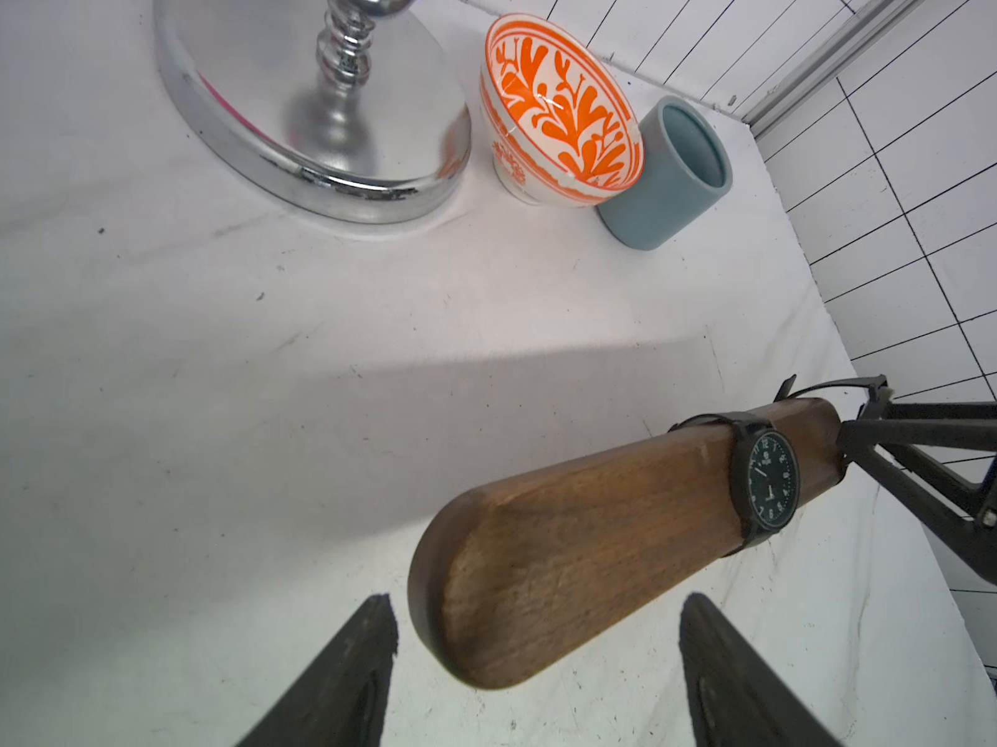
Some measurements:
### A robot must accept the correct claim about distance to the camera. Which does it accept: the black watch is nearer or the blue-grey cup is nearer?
the black watch is nearer

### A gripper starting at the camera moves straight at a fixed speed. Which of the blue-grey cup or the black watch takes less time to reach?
the black watch

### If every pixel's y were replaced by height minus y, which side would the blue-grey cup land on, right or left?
right

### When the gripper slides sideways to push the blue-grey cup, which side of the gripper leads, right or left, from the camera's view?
right

